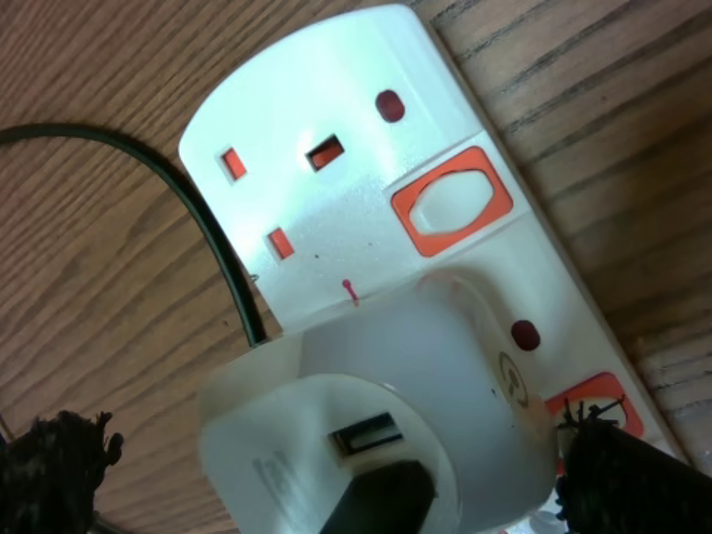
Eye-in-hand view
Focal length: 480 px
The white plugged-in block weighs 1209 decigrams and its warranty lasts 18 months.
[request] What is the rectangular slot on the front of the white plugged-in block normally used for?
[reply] Connecting a USB cable for charging
[request] Which one is more distant from the lens: point (589,98) or the white plug block at (359,401)?
[reply] Point (589,98)
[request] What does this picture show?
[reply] A white power strip lies on a wood-grained surface with a white USB charger plugged into it and a black cable beside it.
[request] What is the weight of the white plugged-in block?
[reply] The white plugged-in block weighs 1209 decigrams.
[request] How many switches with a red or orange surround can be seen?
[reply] Two
[request] I'd like the distance from the camera to the strip at (313,89). Measure in inches. No need to be exact. Say it as you would aloud.
[reply] Four inches
